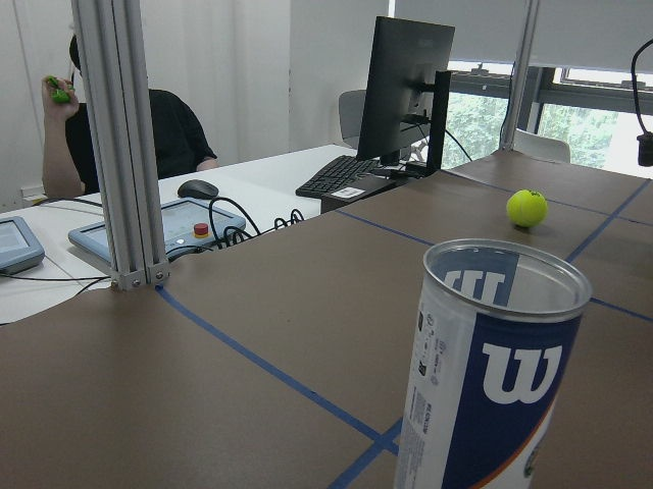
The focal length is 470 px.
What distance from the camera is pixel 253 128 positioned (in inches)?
100.43

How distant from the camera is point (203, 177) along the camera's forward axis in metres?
1.405

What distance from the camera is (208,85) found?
258.9 cm

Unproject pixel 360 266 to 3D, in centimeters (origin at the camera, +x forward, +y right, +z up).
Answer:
(69.2, 5.0, -2.9)

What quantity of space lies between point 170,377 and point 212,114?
7.880 feet

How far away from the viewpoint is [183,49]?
2.488 meters

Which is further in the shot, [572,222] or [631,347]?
[572,222]

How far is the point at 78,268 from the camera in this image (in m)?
0.868

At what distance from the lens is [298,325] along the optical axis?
551 mm

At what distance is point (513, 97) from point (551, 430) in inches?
45.40

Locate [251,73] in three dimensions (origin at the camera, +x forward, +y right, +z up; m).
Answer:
(2.444, -0.387, 0.892)

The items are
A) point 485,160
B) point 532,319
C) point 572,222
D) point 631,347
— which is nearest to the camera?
point 532,319

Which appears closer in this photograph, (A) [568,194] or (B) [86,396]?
(B) [86,396]

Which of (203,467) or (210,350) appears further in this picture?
(210,350)

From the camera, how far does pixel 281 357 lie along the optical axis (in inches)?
19.58

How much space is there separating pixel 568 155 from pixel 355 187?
1263mm

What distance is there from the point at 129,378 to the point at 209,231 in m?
0.522

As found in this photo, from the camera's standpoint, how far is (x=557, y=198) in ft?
3.375

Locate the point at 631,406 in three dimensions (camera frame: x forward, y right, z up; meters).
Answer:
(0.448, 0.290, -0.153)

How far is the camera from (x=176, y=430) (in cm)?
40.2

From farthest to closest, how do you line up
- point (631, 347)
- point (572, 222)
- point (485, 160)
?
point (485, 160) > point (572, 222) > point (631, 347)

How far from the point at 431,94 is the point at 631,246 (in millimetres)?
735

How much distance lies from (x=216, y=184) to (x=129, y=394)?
971 mm
